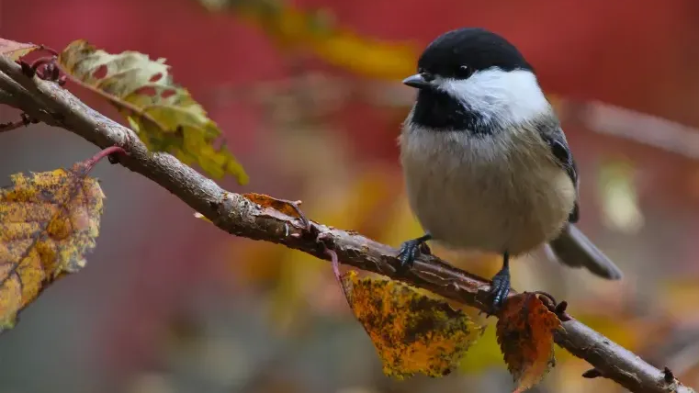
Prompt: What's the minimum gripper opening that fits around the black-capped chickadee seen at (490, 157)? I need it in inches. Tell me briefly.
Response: The true width of the black-capped chickadee seen at (490, 157) is 2.1 in.

